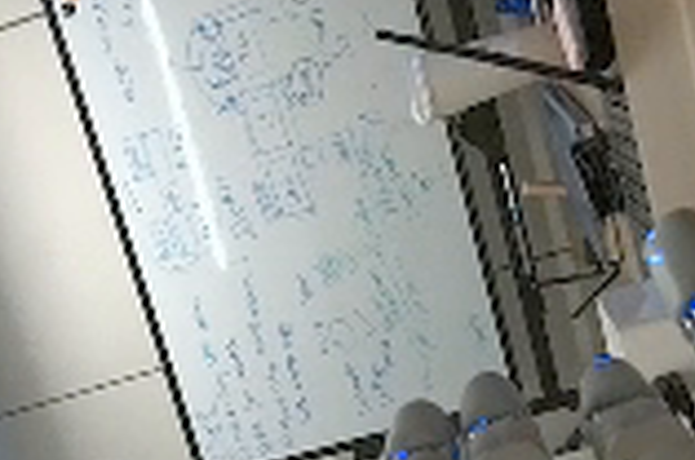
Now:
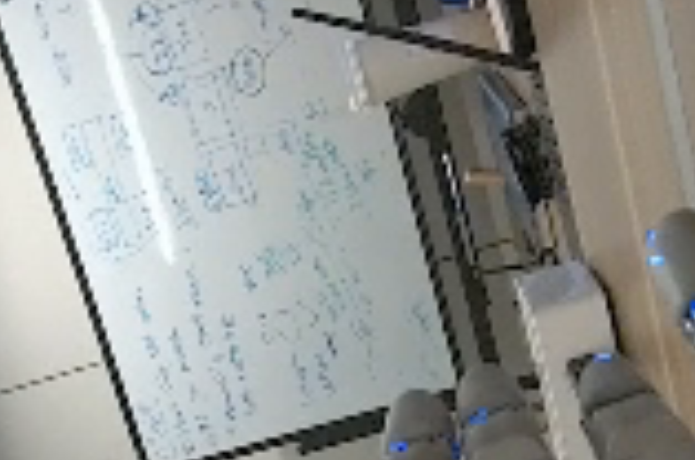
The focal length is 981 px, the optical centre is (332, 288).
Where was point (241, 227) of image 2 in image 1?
[298, 237]
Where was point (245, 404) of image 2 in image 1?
[301, 413]
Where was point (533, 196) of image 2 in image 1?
[601, 209]
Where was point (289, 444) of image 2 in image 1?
[343, 453]
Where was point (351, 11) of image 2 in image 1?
[412, 25]
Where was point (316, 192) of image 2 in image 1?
[373, 201]
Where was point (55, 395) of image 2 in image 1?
[116, 401]
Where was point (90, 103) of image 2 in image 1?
[150, 116]
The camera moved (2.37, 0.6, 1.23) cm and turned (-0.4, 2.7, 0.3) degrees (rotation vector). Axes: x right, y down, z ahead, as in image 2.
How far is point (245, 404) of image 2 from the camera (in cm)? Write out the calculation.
Same point in image 1: (301, 413)
Lens distortion: small, but non-square pixels can throw off triangulation
Estimated depth ≈ 227.0 cm
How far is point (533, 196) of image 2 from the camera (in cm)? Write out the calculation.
Same point in image 1: (601, 209)
Lens distortion: small, but non-square pixels can throw off triangulation
Estimated depth ≈ 98.3 cm
